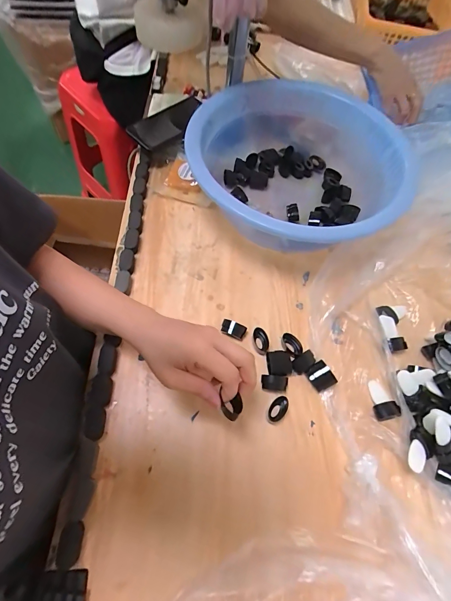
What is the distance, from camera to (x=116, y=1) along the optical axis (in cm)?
67.8

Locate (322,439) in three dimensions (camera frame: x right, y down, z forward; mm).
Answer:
(119, 171, 397)

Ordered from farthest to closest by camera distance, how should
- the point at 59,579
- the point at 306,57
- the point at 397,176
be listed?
the point at 306,57
the point at 397,176
the point at 59,579

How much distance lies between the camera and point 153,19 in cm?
48.1

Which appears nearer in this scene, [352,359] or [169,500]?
[169,500]

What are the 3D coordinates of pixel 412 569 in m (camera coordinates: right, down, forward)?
(0.179, 0.259, 0.311)

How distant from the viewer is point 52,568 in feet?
1.033

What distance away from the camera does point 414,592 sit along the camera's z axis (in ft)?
0.998

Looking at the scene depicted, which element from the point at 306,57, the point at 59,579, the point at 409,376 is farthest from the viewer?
the point at 306,57

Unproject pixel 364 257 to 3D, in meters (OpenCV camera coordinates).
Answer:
(0.218, -0.067, 0.508)

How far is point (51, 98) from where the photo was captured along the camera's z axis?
1400 millimetres

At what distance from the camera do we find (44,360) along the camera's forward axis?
0.956ft

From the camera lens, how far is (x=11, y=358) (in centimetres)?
25.0

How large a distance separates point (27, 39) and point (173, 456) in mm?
1583

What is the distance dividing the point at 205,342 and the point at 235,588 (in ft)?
0.764

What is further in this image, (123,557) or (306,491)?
(306,491)

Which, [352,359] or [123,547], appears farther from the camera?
[352,359]

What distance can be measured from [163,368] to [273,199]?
16.09 inches

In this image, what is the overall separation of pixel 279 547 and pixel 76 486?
221 millimetres

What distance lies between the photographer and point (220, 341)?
309 mm

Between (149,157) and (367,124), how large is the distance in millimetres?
397

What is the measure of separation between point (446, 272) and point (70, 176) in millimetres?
1752

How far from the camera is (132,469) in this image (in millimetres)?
364
